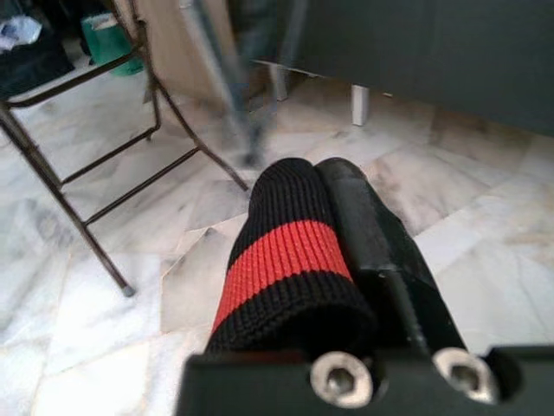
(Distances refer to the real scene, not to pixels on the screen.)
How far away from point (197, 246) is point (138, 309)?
0.725ft

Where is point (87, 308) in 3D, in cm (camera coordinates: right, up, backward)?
(-49.0, -27.7, -89.4)

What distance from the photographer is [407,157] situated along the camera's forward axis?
1126mm

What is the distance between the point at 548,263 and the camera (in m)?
0.80

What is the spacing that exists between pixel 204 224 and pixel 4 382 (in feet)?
1.93

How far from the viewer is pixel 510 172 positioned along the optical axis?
1009 mm

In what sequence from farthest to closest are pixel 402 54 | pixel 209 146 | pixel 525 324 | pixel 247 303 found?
pixel 209 146 → pixel 402 54 → pixel 525 324 → pixel 247 303

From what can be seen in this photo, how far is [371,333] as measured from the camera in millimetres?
76

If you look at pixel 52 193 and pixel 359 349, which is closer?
pixel 359 349

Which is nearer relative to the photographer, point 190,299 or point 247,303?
point 247,303

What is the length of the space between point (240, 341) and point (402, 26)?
3.203ft

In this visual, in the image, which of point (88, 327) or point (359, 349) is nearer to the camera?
point (359, 349)

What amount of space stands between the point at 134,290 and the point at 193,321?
0.20 m

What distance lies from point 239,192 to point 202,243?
0.21 meters

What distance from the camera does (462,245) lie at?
0.86m

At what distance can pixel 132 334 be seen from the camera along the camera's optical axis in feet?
2.70

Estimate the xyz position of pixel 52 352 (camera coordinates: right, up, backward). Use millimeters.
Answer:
(-536, -361, -823)

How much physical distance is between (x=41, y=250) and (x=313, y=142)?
954 millimetres

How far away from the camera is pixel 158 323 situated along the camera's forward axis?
32.76 inches

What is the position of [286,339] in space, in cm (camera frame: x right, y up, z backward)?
(0.2, -2.9, -7.2)

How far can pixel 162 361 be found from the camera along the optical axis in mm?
767

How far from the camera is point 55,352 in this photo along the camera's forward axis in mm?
822

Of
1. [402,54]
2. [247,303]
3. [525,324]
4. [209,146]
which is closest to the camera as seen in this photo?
[247,303]
